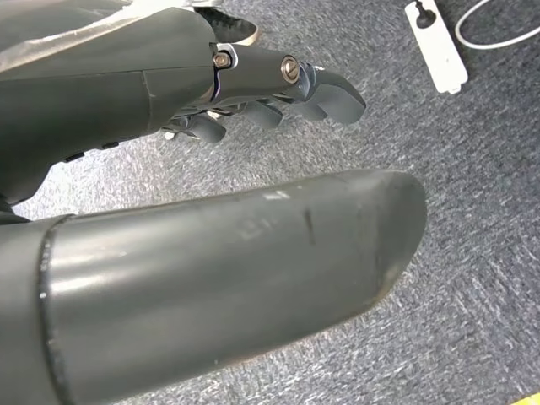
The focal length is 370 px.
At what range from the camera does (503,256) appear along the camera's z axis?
501 millimetres

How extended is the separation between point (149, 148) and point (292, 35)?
1.579ft

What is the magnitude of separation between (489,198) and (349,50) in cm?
40.6

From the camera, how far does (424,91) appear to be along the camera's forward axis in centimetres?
63.6

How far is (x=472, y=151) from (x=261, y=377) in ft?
1.64

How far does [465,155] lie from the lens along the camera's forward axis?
56.8cm

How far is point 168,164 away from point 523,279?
0.77 m

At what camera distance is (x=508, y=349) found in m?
0.47

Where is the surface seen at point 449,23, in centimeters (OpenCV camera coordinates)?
(31.6, -31.7, 64.8)

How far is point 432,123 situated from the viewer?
61.0 centimetres

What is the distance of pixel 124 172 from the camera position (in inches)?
40.41

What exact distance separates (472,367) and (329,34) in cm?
67.2

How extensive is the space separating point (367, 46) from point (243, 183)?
0.37 m

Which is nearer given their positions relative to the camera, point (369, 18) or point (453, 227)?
point (453, 227)

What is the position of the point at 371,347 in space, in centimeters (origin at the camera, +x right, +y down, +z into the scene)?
(15.1, 21.6, 54.9)

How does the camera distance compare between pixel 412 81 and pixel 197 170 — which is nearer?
pixel 412 81

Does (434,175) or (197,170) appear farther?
(197,170)

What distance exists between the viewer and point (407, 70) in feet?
2.18

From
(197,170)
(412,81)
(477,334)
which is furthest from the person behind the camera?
(197,170)

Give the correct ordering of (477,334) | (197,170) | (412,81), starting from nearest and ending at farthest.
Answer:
(477,334) → (412,81) → (197,170)

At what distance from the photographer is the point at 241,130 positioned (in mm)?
834

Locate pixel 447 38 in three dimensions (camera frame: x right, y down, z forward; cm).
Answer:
(29.9, -27.7, 62.0)

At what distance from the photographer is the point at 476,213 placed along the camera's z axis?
0.53m
